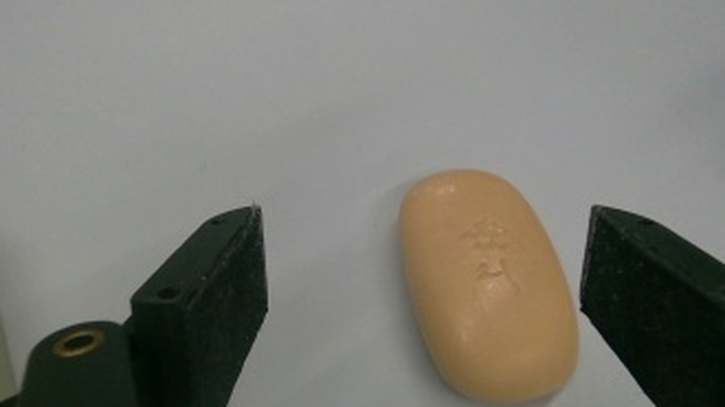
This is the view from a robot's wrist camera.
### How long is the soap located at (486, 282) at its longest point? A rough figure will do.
9 cm

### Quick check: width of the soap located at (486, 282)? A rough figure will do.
6 cm

